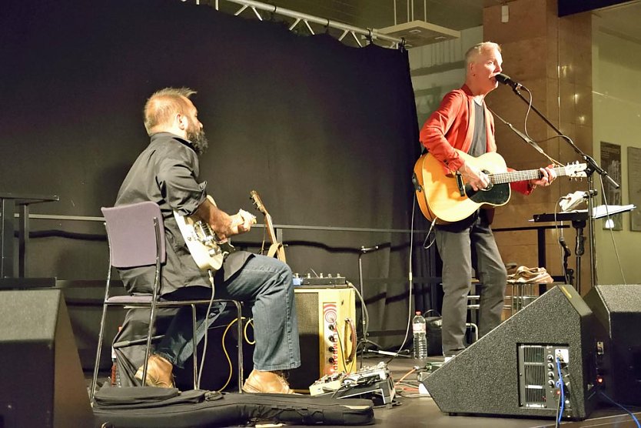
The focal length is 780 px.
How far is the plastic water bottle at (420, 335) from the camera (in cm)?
566.4
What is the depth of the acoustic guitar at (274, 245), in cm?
417.2
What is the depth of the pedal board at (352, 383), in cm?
291.0
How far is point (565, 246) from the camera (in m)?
5.51
